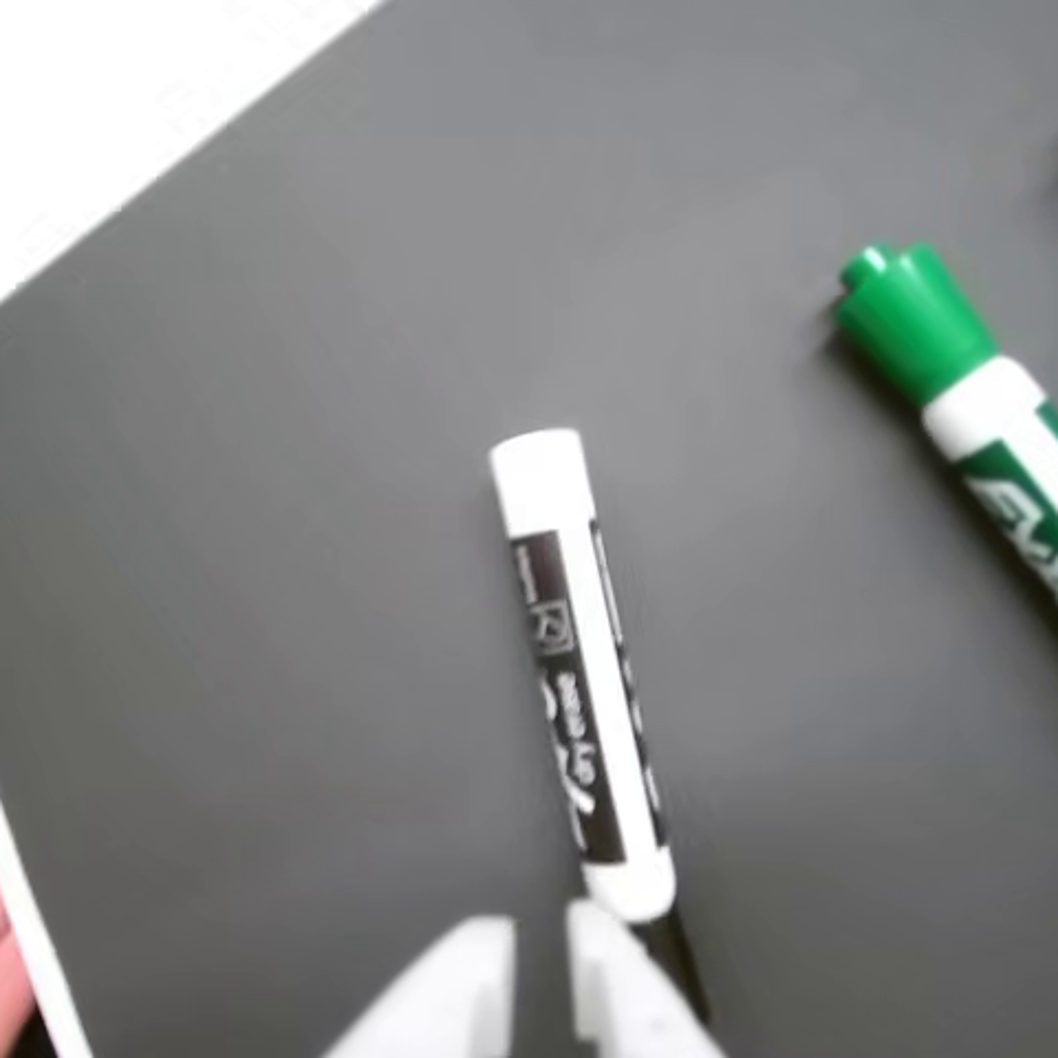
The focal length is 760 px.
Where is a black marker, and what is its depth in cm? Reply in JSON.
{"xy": [580, 675], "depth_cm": 14.6}
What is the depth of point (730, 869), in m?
0.153
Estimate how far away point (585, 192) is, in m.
0.168
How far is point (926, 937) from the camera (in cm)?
14.4
